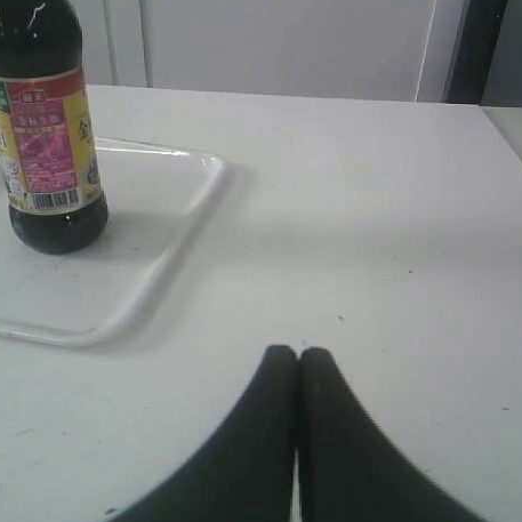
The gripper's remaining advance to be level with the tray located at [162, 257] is 28 cm.
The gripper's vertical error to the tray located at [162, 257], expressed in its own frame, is 8 cm down.
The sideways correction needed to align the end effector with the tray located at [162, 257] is 10 cm left.
